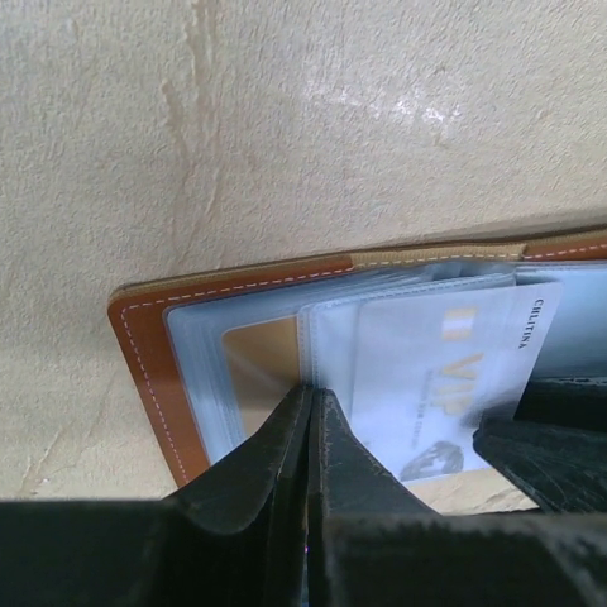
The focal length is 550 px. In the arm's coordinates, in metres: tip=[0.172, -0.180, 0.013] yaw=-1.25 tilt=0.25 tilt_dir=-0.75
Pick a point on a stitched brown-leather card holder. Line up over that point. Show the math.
Stitched brown-leather card holder: at (154, 367)
Going straight down, the gripper lands at: (304, 365)
Error right in the picture ≈ -0.038 m
Error up in the picture ≈ 0.015 m
Picture right, in the arm's axes = (cos(yaw), sin(yaw)) = (cos(-1.25), sin(-1.25)) = (0.315, -0.949)
Picture up, in the arm's axes = (-sin(yaw), cos(yaw)) = (0.949, 0.315)
Move = error right · picture right + error up · picture up = -0.038 · (0.315, -0.949) + 0.015 · (0.949, 0.315) = (0.002, 0.041) m
New position = tip + move = (0.172, -0.180) + (0.002, 0.041) = (0.174, -0.139) m
Distance to move = √(0.002² + 0.041²) = 0.041 m
Lined up to begin with (within 0.02 m)? 0.041 ≥ 0.02, so no
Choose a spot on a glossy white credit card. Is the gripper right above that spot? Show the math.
Glossy white credit card: at (454, 354)
Going straight down, the gripper lands at: (304, 365)
Error right in the picture ≈ 0.040 m
Error up in the picture ≈ 0.008 m
Picture right, in the arm's axes = (cos(yaw), sin(yaw)) = (cos(-1.25), sin(-1.25)) = (0.315, -0.949)
Picture up, in the arm's axes = (-sin(yaw), cos(yaw)) = (0.949, 0.315)
Move = error right · picture right + error up · picture up = 0.040 · (0.315, -0.949) + 0.008 · (0.949, 0.315) = (0.020, -0.035) m
New position = tip + move = (0.172, -0.180) + (0.020, -0.035) = (0.192, -0.215) m
Distance to move = √(0.020² + (-0.035)²) = 0.040 m
Lined up (within 0.02 m)? 0.040 ≥ 0.02, so no
